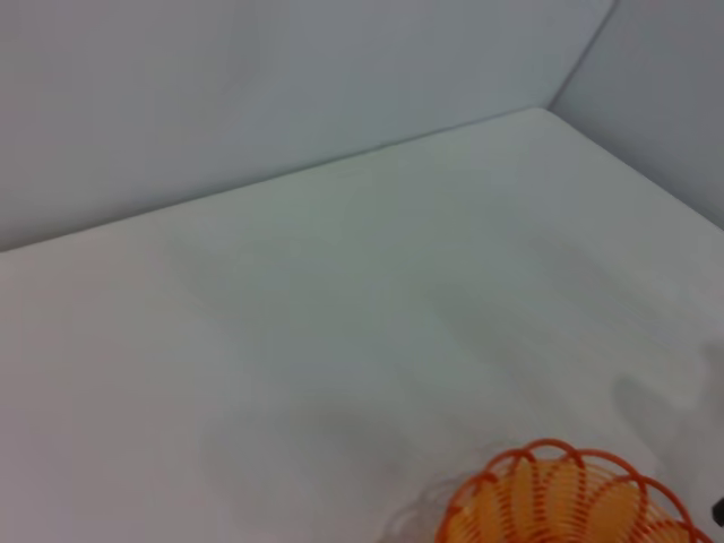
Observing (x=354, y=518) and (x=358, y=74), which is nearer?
(x=354, y=518)

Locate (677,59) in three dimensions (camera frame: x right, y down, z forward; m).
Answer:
(0.356, -0.238, 0.769)

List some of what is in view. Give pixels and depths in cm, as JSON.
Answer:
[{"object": "grey wall", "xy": [282, 80], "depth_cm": 44.9}]

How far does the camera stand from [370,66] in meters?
0.512

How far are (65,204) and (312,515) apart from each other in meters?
0.221

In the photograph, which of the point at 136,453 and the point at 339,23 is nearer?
the point at 136,453

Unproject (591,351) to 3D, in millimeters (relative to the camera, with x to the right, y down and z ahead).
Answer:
(176, 57, 517)

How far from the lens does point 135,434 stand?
0.322m

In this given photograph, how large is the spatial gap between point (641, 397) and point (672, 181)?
1.344 feet

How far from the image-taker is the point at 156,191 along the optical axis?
44.0 cm

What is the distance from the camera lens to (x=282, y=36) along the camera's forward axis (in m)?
0.421

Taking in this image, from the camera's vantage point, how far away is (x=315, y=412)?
0.372m

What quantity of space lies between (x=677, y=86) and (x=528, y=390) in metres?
0.497

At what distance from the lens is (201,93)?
0.406 metres

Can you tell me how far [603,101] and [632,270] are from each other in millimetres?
281

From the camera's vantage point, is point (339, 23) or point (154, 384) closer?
point (154, 384)

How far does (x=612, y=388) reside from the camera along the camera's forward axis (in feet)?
1.617

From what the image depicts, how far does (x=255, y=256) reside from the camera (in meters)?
0.448
